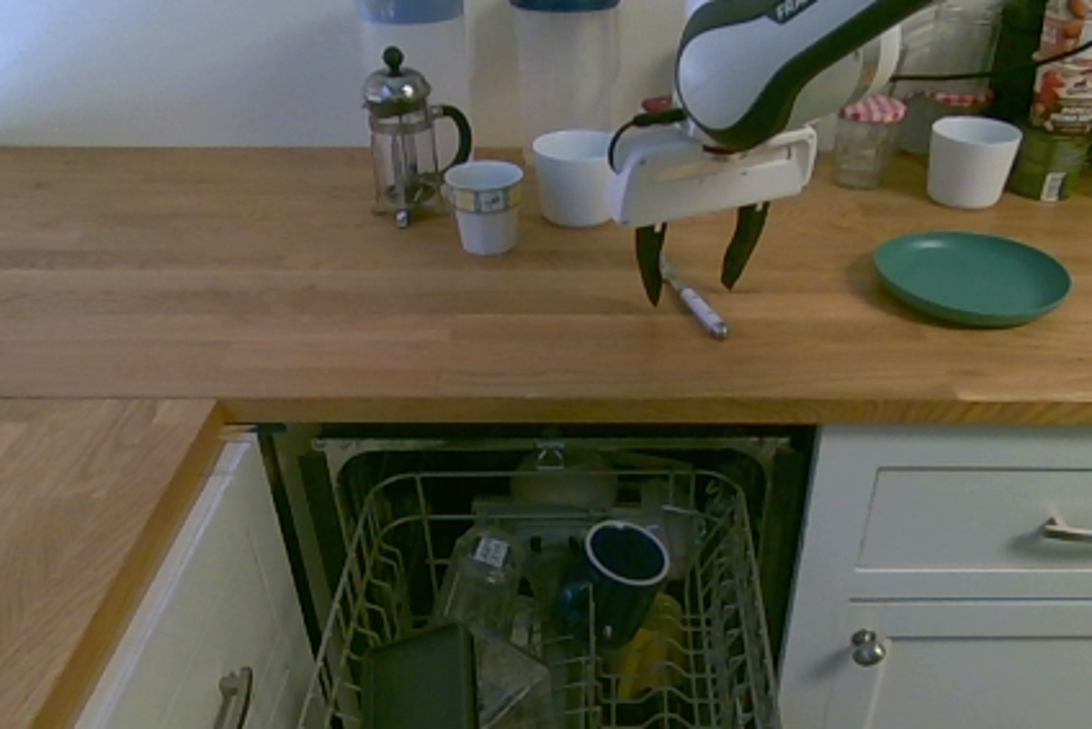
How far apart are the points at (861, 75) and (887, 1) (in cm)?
13.4
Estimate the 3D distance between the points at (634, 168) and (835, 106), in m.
0.18
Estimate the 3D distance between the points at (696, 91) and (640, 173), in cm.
15.4
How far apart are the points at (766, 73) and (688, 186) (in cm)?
21.9
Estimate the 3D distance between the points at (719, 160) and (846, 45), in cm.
25.8
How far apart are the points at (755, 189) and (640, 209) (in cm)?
11.7
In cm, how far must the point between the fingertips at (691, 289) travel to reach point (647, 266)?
6.8
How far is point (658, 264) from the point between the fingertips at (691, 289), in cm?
6.9
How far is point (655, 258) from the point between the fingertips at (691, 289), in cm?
7.6
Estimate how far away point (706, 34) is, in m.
0.68
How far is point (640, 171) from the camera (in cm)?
85.0
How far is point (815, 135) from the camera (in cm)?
89.4
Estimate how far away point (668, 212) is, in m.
0.89
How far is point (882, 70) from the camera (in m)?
0.74
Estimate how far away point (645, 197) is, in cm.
87.1
